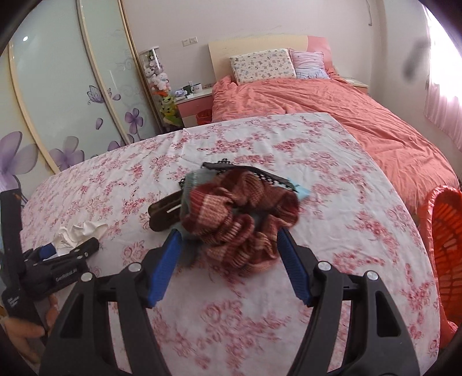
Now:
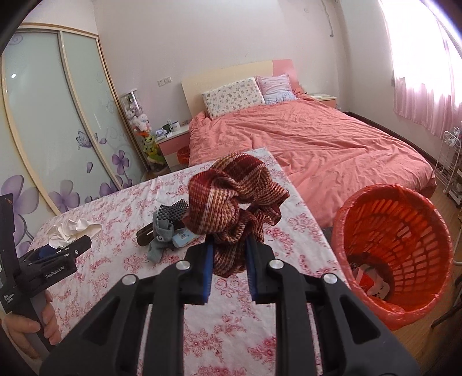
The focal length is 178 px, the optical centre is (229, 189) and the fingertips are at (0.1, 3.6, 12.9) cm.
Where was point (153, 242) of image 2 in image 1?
[180, 225]
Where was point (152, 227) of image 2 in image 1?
[180, 200]
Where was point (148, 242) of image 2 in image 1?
[168, 226]
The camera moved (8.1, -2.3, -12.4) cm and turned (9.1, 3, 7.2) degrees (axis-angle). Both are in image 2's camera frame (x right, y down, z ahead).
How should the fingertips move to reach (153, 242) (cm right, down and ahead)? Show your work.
Match in image 1: (180, 225)
Lens distortion: too large to triangulate
Depth by eye ≈ 27.0 cm
Right of the camera ≈ -12.8 cm
Down from the camera ≈ 9.0 cm
From the fingertips = (right, down, depth) - fingertips = (-12.8, 9.0, 27.0) - (0.1, 3.6, 12.9) = (-12.9, 5.4, 14.1) cm
Between the fingers? no
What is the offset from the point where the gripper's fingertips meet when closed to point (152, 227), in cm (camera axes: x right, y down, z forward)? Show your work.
Match in image 1: (180, 200)
Lens distortion: too large to triangulate
Depth by eye ≈ 28.9 cm
Right of the camera ≈ -13.7 cm
Down from the camera ≈ 6.8 cm
From the fingertips = (right, down, depth) - fingertips = (-13.7, 6.8, 28.9) - (0.1, 3.6, 12.9) = (-13.8, 3.2, 16.0) cm
Between the fingers? no
